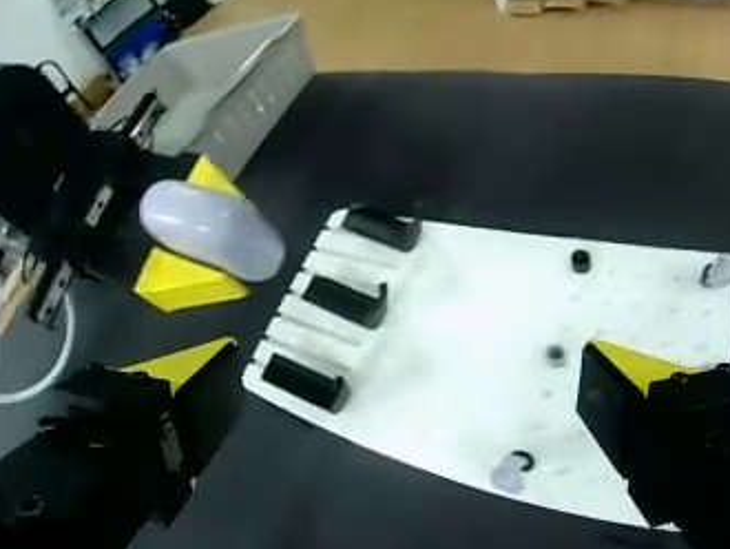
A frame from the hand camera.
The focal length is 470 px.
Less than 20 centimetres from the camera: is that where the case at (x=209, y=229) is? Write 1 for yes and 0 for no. 1
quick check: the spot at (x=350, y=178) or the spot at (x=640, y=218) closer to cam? The spot at (x=640, y=218) is nearer the lens.
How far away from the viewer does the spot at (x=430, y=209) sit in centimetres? 34.4 centimetres.
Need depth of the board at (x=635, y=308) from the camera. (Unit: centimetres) Maybe 23.0 centimetres.
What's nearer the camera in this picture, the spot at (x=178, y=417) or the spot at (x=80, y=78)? The nearer one is the spot at (x=178, y=417).
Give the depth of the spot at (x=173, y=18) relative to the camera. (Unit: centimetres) Roughly 338.1 centimetres.
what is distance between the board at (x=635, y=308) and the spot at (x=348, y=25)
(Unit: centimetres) About 242.5 centimetres.
